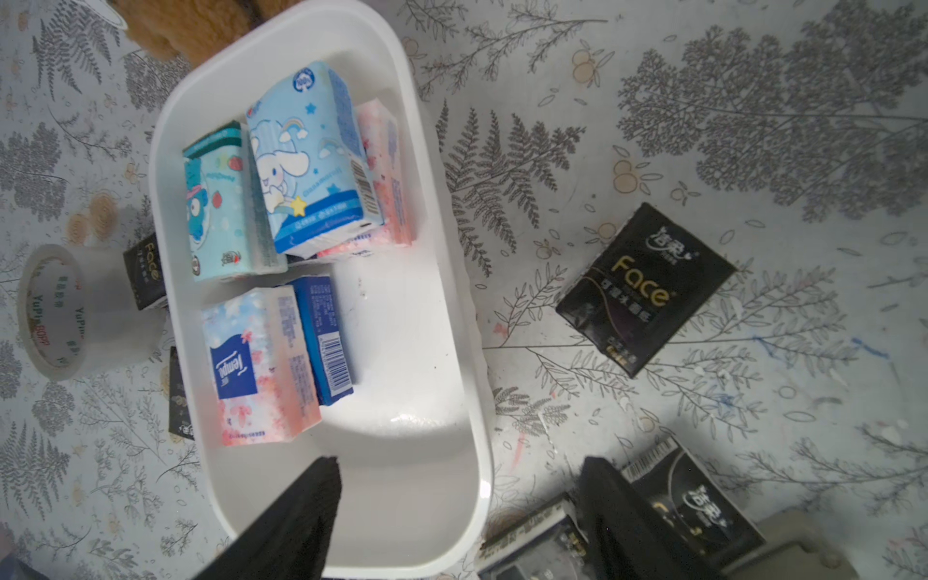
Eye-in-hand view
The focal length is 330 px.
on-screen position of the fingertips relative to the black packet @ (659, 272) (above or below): below
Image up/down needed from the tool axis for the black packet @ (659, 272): up
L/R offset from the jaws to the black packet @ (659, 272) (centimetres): right 8.8
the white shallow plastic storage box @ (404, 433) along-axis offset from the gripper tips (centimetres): 8.5
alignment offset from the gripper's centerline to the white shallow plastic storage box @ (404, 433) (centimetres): left 3.7, then down 8.2
